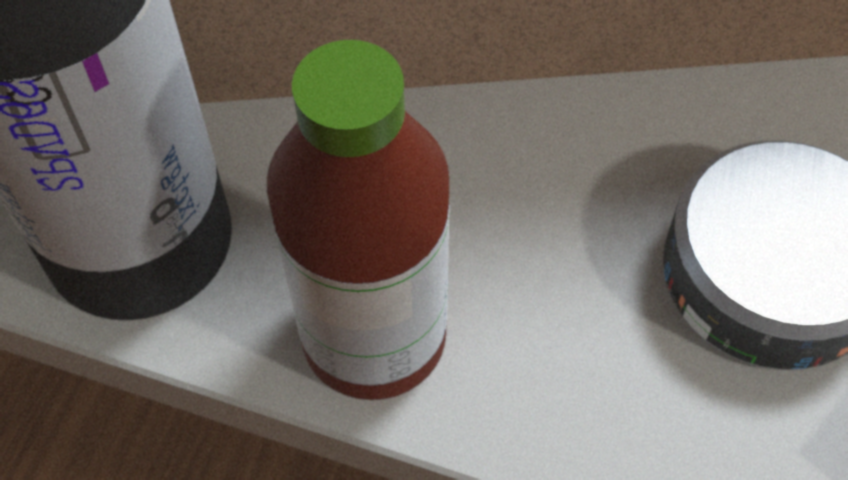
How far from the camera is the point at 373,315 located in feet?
1.23

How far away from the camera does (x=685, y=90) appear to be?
0.51 metres

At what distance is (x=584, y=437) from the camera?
428 millimetres

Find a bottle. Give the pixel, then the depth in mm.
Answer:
[362, 224], 335 mm

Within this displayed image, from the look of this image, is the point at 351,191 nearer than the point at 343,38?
Yes

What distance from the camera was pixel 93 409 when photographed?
1110 millimetres

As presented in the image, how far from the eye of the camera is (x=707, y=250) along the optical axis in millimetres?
426

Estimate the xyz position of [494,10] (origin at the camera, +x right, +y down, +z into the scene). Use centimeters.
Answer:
(2.8, -9.1, 46.8)

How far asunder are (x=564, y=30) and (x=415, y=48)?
6.2 centimetres

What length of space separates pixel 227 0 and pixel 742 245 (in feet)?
0.70

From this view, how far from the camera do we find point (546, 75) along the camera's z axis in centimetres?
50.8

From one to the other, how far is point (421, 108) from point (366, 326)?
149mm

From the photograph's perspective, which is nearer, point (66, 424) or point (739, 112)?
point (739, 112)

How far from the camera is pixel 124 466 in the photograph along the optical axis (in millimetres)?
1082

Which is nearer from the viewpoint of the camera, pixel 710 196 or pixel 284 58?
pixel 710 196

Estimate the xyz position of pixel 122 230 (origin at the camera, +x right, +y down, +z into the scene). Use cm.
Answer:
(-10.2, -0.3, 39.8)

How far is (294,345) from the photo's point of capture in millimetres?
447

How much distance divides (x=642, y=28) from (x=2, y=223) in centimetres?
27.3
